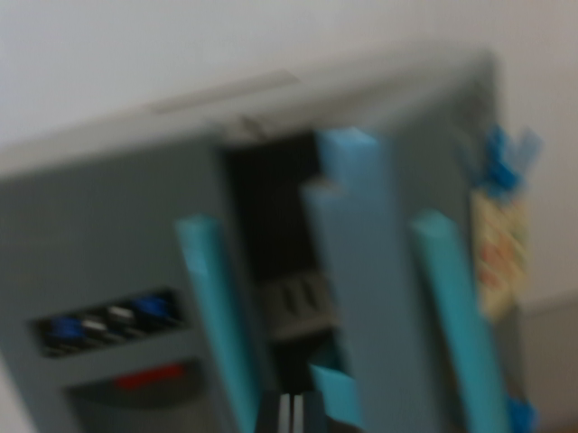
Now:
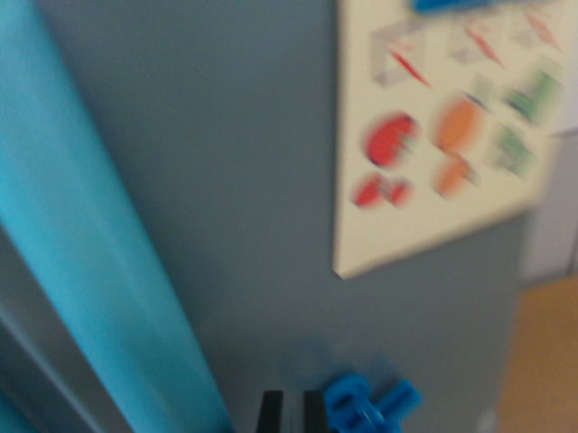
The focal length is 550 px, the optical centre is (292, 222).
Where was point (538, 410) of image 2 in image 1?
out of view
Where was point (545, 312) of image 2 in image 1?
out of view
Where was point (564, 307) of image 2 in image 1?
out of view
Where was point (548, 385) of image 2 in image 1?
out of view
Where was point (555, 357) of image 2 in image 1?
out of view
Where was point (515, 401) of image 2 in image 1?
out of view
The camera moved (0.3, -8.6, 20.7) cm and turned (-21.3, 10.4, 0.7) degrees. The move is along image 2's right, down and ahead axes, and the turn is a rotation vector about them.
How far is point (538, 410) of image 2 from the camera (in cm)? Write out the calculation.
Match in image 1: out of view, so can't triangulate
Depth by eye: about 47.0 cm
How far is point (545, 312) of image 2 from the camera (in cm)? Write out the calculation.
Match in image 1: out of view, so can't triangulate
Depth by eye: about 53.7 cm
